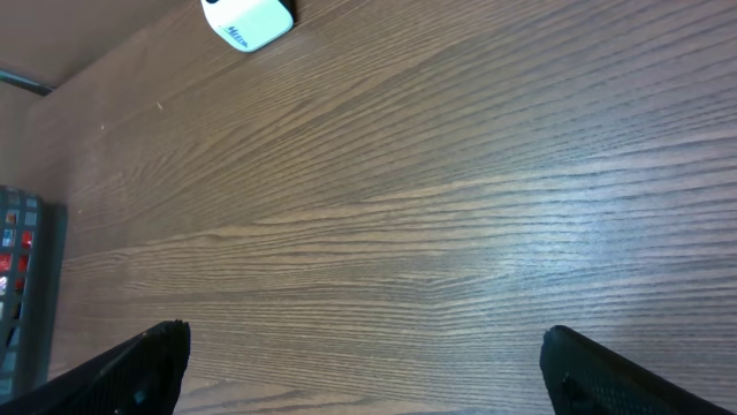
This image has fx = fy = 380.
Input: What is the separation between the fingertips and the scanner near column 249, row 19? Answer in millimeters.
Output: 414 millimeters
